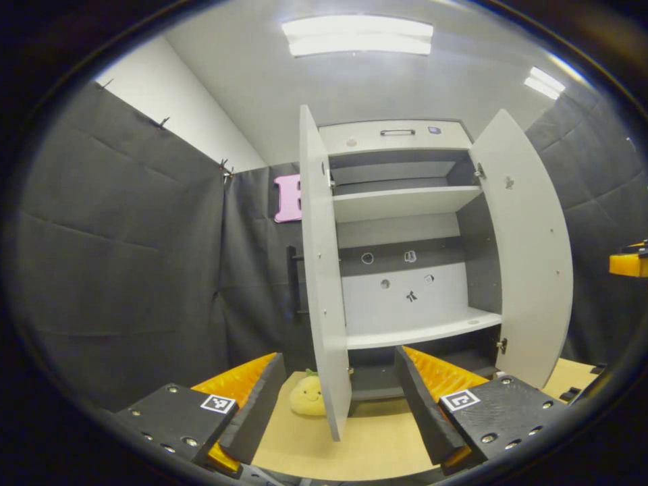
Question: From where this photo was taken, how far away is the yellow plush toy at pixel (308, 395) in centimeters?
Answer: ~51.8 cm

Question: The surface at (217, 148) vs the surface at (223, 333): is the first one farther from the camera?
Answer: Yes

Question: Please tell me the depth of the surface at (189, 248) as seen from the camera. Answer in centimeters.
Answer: ~88.9 cm

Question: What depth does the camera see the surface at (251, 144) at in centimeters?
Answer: ~242.9 cm

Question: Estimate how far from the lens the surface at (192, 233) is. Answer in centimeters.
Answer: ~92.9 cm

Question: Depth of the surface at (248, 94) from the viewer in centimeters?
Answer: ~157.7 cm

